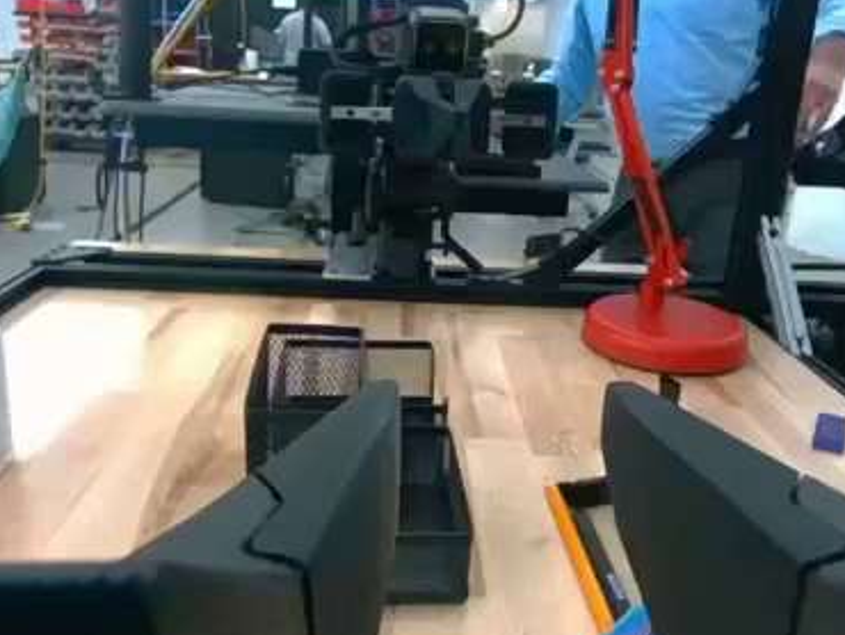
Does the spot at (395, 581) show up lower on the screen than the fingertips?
Yes.
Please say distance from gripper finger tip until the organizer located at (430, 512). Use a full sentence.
The organizer located at (430, 512) sits 27.8 centimeters from the gripper's fingertips.
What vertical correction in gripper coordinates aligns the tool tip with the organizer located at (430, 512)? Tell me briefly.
Move 17.9 centimeters down.
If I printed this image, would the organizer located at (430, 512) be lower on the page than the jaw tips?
Yes.
